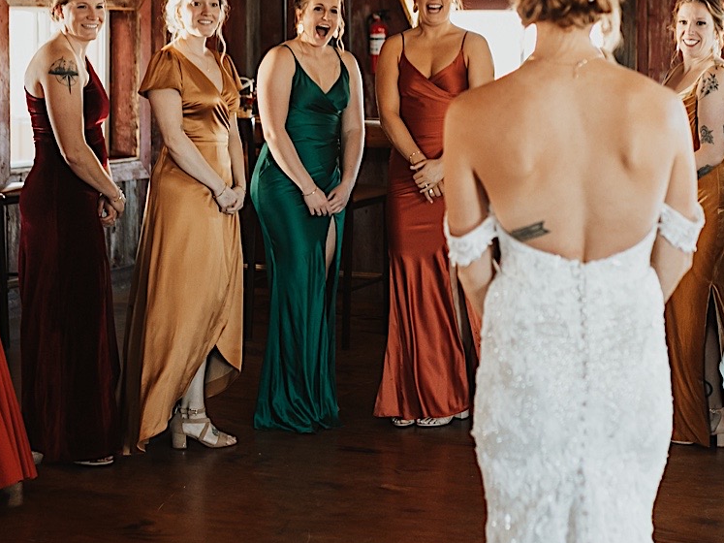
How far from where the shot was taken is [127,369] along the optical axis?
520cm

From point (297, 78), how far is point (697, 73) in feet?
4.72

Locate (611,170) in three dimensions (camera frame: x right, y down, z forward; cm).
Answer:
(44, -18, 261)

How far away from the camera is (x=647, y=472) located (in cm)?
281

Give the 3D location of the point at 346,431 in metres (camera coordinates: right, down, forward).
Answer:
(-0.06, 0.59, 5.51)

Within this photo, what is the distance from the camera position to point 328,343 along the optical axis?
18.3 feet

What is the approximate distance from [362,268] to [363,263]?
0.04 metres

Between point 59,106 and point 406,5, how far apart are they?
4.83m

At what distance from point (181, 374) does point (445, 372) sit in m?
1.02

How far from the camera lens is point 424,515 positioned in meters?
4.48

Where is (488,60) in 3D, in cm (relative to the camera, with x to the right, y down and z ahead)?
(46, -77, 540)

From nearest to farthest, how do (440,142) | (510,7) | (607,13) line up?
(607,13), (440,142), (510,7)

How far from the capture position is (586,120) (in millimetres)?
2589

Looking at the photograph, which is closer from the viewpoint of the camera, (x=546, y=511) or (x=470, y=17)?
(x=546, y=511)

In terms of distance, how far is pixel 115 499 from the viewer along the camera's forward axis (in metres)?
4.69

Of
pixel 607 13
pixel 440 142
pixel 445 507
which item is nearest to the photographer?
pixel 607 13

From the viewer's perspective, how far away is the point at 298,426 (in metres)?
5.51

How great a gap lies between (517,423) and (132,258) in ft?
20.7

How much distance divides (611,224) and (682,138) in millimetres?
201

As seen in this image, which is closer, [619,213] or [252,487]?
[619,213]

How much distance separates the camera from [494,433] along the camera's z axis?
2.80 m

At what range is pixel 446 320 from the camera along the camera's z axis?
5.59 meters

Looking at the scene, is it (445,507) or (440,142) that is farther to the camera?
(440,142)
